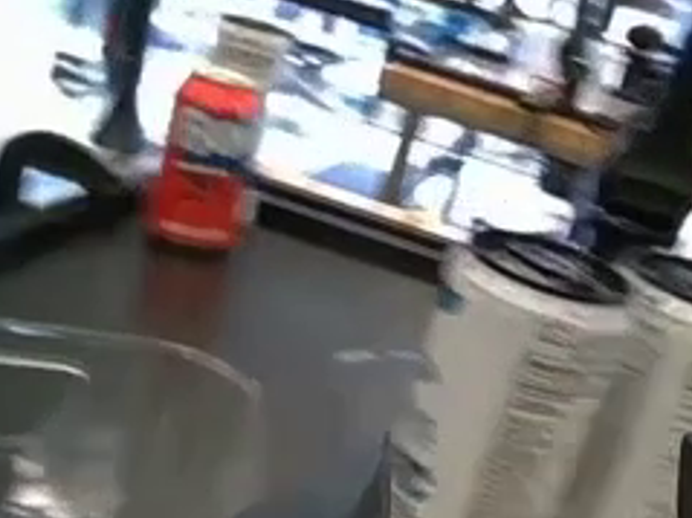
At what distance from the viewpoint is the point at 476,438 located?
321mm

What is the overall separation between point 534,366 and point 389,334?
421 mm

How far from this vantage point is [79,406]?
0.36 meters

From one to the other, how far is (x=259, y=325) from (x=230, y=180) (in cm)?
13.8

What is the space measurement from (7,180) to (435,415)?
562 mm

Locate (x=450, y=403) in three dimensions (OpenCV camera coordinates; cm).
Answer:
(3.7, 5.1, 32.4)

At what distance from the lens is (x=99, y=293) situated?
2.182 feet

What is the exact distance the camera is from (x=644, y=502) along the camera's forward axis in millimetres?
339

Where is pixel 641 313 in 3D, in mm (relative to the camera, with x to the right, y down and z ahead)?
(104, 19, 320)

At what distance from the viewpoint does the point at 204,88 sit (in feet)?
2.46

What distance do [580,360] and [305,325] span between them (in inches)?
16.35

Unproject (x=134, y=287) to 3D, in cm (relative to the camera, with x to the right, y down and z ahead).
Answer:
(-14.9, 2.2, 69.3)

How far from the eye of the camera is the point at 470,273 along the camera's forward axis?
0.32m

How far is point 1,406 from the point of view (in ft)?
1.19

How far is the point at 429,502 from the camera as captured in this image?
0.33 metres

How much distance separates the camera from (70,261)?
2.297 ft
